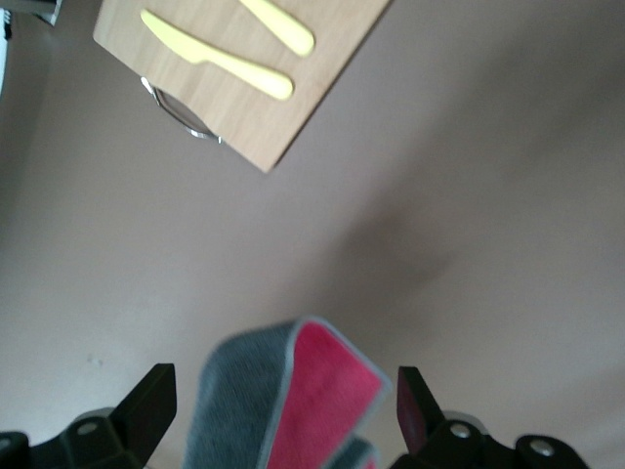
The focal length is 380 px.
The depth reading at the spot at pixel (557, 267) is 41.3 centimetres.
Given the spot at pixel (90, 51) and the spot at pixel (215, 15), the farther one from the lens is the spot at pixel (90, 51).
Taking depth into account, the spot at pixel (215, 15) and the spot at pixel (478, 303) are 42.6 centimetres apart.
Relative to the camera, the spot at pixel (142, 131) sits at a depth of 45.2 centimetres.
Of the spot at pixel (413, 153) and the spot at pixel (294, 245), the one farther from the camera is the spot at pixel (294, 245).
